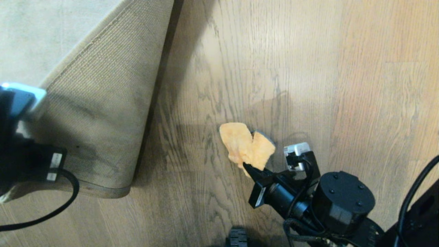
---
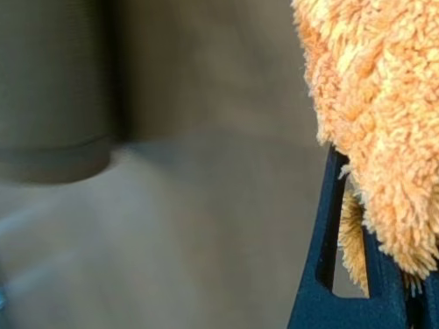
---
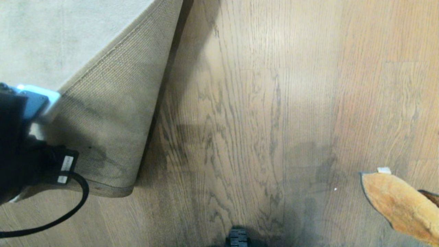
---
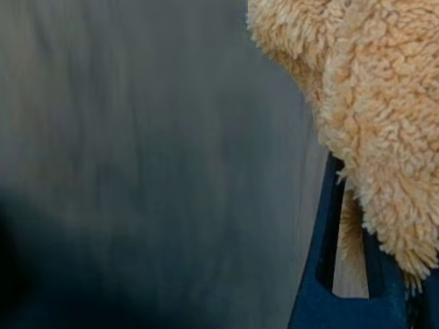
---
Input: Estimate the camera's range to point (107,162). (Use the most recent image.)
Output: About 18.9 in
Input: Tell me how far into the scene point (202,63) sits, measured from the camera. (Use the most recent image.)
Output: About 16.3 in
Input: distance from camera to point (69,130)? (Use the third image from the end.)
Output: About 16.8 in
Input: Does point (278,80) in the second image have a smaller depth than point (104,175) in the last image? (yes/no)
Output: Yes
